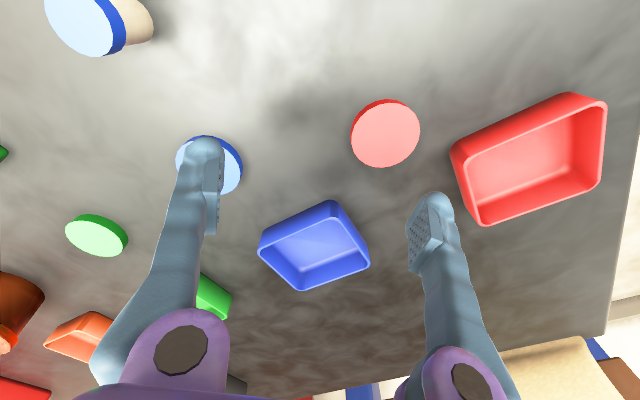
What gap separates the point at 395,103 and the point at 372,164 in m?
0.050

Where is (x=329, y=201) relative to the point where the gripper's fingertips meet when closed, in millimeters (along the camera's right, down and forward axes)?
(7, 8, 99)

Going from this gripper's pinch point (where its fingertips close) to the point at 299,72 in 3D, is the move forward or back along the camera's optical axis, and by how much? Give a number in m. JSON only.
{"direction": "forward", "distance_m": 0.041}

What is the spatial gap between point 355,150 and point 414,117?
0.159 feet

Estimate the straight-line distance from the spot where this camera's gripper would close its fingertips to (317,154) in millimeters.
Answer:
84

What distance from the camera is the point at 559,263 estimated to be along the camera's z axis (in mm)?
299

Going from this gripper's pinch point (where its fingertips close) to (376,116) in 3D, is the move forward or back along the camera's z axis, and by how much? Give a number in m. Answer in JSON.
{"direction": "forward", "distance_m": 0.049}

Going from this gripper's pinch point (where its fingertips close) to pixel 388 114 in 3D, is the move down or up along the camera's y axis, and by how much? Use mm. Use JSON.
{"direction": "up", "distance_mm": 55}

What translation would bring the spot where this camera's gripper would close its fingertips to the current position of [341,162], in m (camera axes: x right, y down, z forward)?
(0.017, -0.026, 0.083)

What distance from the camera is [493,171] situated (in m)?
0.221

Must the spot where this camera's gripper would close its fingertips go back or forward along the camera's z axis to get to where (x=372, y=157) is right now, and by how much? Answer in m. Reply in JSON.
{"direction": "forward", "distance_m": 0.069}

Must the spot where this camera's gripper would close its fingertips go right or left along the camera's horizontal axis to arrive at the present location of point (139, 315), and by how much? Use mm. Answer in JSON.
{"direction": "left", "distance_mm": 41}

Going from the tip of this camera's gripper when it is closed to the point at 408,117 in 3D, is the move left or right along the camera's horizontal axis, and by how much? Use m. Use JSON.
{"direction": "right", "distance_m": 0.063}

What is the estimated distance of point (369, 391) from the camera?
1859 mm

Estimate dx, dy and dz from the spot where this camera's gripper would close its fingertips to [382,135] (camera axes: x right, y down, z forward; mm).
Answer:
(46, -43, 58)

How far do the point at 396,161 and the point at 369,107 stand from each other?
0.050 metres

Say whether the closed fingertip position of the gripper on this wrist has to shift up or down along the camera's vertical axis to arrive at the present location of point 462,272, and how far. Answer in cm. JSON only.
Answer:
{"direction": "down", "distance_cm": 3.4}

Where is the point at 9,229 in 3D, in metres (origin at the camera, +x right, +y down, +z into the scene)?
(-0.322, 0.031, 0.264)

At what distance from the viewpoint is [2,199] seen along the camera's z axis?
241 mm

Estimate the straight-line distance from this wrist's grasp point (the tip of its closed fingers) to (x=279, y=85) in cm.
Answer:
9.3
